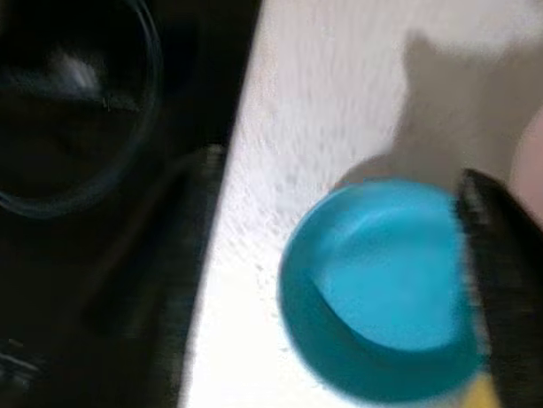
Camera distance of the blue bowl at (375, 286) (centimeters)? approx. 34.0 cm
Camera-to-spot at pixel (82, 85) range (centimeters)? approx. 43.4 cm
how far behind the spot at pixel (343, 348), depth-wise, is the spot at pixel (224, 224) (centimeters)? approx. 5.3 cm
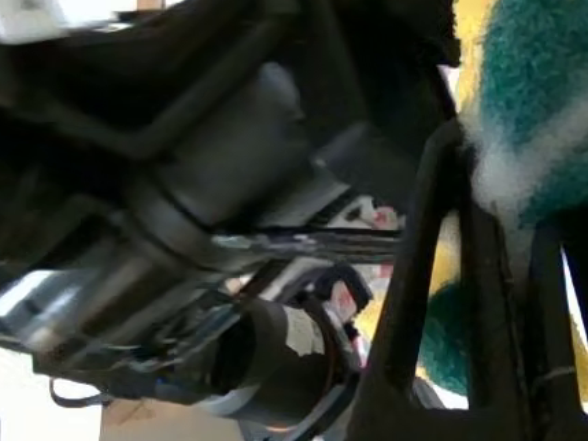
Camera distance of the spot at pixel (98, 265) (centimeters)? approx. 27.6 cm
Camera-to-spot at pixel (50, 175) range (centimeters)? approx. 26.1 cm
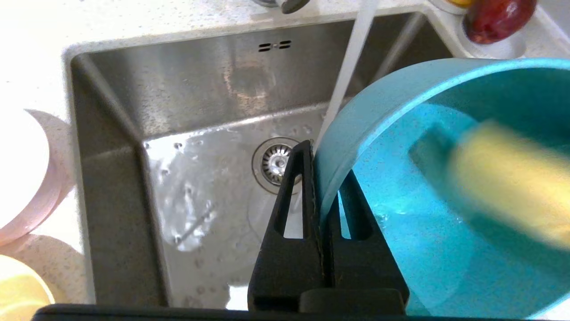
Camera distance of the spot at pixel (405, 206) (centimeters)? approx. 16.5 cm
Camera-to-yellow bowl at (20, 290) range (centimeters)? approx. 21.9 cm
